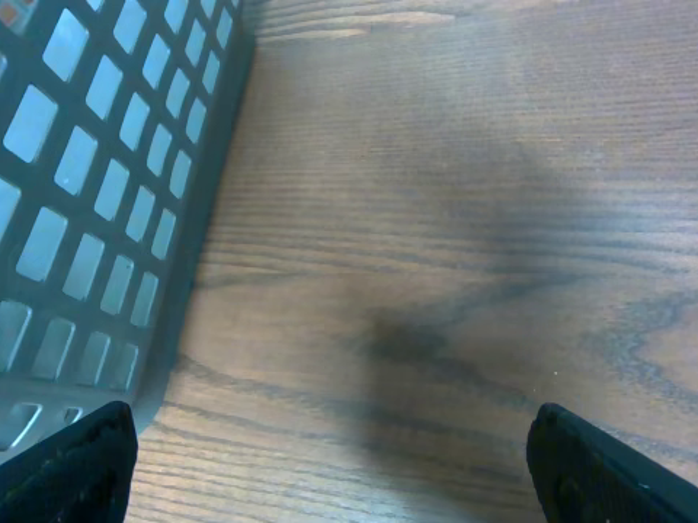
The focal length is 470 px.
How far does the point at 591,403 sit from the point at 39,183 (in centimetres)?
23.2

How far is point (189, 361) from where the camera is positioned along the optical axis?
0.258 meters

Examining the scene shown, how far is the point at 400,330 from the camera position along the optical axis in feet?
0.775

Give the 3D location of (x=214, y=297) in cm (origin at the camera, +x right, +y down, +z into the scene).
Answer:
(-7.8, 2.1, 26.9)

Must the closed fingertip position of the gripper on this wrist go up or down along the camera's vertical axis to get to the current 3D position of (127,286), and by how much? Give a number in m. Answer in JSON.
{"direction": "up", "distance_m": 0.023}

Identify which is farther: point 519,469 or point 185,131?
point 185,131

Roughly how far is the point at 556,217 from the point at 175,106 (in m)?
0.199

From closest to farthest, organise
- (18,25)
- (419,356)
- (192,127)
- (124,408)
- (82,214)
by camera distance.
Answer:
(124,408)
(18,25)
(82,214)
(419,356)
(192,127)

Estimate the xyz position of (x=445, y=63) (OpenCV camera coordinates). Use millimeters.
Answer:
(59, -122, 292)

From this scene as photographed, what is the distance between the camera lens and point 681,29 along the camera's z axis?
10.31 inches

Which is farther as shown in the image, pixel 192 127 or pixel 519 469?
pixel 192 127

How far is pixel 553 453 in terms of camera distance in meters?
0.086

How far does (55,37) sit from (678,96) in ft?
0.936

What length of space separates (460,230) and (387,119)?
0.086 meters

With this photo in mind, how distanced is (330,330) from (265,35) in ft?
0.754

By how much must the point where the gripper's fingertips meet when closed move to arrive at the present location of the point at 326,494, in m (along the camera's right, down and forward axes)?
(-0.005, 0.074, 0.121)

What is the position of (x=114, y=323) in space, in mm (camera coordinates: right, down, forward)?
(-100, 26, 196)

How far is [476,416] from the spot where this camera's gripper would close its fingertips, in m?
0.139

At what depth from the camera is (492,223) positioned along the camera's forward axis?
24.6 cm

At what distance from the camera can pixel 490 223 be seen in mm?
247

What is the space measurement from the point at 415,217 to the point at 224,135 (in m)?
0.134

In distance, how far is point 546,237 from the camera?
23.7 cm

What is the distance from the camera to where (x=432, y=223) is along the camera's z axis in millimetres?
254

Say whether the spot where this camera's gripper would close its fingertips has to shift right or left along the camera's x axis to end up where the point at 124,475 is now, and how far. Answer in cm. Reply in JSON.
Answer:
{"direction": "left", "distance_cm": 3.9}

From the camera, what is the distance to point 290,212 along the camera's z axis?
10.96 inches

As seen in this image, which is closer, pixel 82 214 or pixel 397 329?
pixel 82 214

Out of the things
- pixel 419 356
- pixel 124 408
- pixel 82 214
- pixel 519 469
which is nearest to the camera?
pixel 124 408
